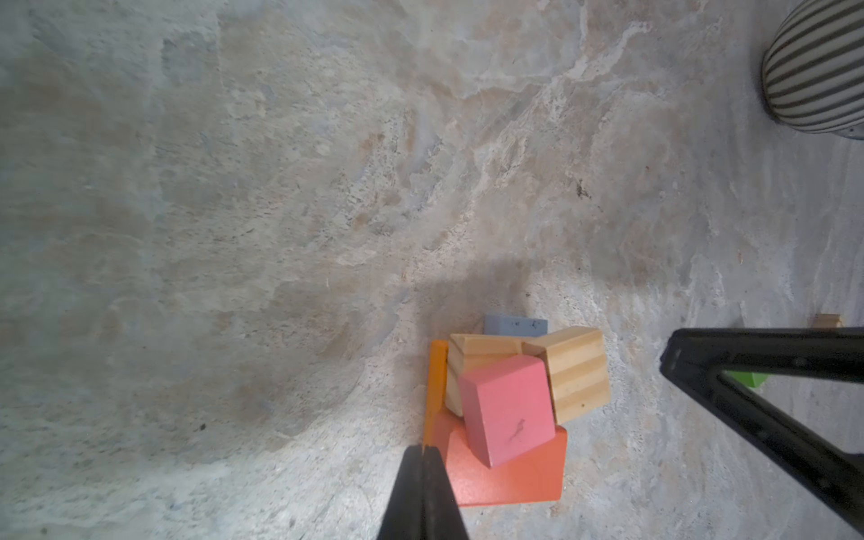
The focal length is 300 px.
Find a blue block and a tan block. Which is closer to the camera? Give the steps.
Blue block: pixel (514, 325), depth ≈ 14.6 cm
Tan block: pixel (577, 374), depth ≈ 12.1 cm
Comparison: 12.1 < 14.6
Answer: tan block
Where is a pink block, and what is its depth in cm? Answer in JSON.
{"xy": [507, 411], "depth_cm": 10.9}
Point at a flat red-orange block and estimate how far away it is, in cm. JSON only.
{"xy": [514, 477], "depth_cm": 12.7}
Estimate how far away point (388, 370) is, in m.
0.139
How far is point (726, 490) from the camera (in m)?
0.234
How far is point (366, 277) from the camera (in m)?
0.136
